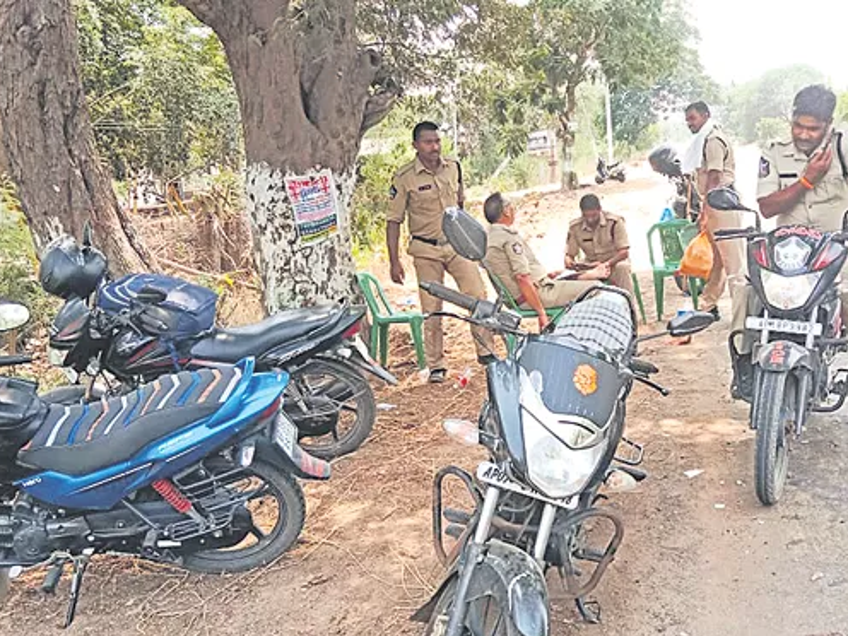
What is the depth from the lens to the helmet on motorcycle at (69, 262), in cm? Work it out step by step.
Opposite edges: (39, 266), (108, 266)
Physical size across the view ≈ 32.4 cm
Size in pixels = 108 − 39 = 69 px
Focal length ≈ 820 px
Depth = focal length × physical size ÷ size in pixels = 820 × 32.4 ÷ 69 = 385.0 cm
